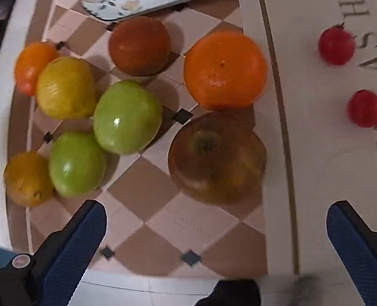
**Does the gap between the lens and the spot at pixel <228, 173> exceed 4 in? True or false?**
True.

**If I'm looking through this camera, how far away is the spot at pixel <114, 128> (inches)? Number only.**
8.1

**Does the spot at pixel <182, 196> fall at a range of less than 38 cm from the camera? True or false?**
True.

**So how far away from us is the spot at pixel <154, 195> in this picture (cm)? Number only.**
23.5

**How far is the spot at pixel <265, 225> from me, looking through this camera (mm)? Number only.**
201

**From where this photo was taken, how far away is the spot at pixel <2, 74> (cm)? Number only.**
35.5

